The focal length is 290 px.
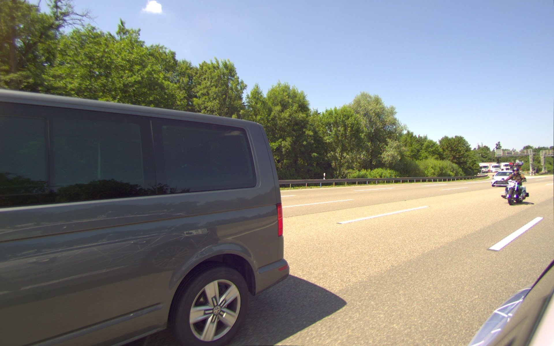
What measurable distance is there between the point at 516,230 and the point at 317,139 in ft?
96.4

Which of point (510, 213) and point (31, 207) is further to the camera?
point (510, 213)

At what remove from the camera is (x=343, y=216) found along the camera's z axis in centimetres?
906

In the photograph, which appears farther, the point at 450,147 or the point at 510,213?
the point at 450,147

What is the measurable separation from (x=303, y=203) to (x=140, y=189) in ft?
36.8

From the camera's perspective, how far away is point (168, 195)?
6.83ft

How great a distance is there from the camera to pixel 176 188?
215 centimetres

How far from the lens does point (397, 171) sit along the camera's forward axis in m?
46.9

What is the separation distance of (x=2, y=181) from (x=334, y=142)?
3501 centimetres

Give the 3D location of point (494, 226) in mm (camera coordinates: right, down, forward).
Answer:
(5853, 1437, 7579)

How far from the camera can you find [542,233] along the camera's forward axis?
6686mm

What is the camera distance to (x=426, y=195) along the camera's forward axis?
644 inches

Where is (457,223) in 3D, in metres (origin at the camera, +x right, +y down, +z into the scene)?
(5.10, 1.43, 7.95)

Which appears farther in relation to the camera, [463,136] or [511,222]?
[463,136]

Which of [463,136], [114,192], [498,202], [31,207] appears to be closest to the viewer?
[31,207]

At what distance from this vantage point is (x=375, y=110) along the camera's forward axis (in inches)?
1938

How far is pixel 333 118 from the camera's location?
36.0 m

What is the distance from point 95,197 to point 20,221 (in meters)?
0.37

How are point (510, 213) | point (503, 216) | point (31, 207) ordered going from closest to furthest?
point (31, 207)
point (503, 216)
point (510, 213)

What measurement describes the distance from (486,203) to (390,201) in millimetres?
4131

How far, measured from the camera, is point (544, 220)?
8456mm

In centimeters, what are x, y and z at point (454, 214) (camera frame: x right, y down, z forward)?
(600, 144, 950)

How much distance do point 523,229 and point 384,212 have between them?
3.71 meters
